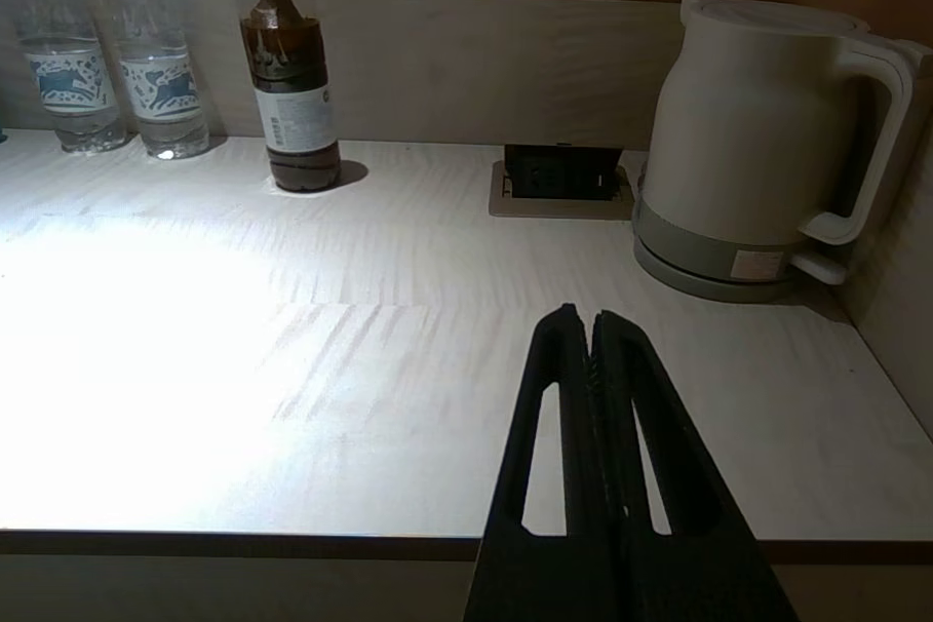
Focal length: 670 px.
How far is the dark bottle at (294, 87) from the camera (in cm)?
56.0
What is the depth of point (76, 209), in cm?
57.3
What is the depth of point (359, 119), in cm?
71.4
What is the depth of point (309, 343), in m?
0.441
